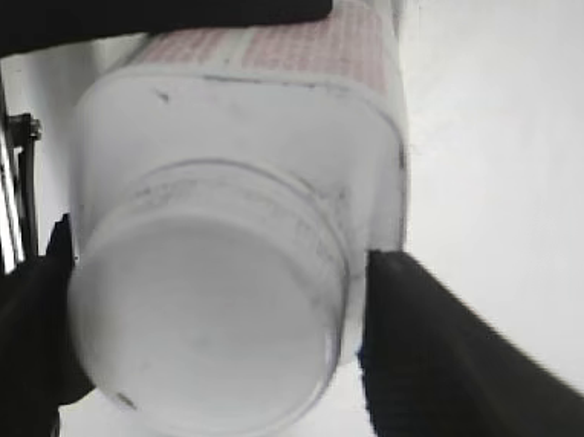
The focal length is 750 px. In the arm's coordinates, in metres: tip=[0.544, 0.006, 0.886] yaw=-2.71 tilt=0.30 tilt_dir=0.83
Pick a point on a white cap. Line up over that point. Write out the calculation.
White cap: pixel (210, 341)
Where the gripper would land: (213, 309)
Offset right in the picture: about 0.004 m
Offset up in the picture: about 0.014 m, ignoring height (the point only appears below the landing spot because of the viewpoint)
Picture right, in the arm's axes = (cos(yaw), sin(yaw)) = (cos(-2.71), sin(-2.71)) = (-0.908, -0.418)
Picture up, in the arm's axes = (-sin(yaw), cos(yaw)) = (0.418, -0.908)
Move = offset right * picture right + offset up * picture up = 0.004 * (-0.908, -0.418) + 0.014 * (0.418, -0.908) = (0.002, -0.014) m
New position = tip + move = (0.544, 0.006) + (0.002, -0.014) = (0.546, -0.008) m
Length of the move = sqrt(0.002^2 + (-0.014)^2) = 0.014 m
Already lined up (within 0.02 m)? 0.014 < 0.02, so yes
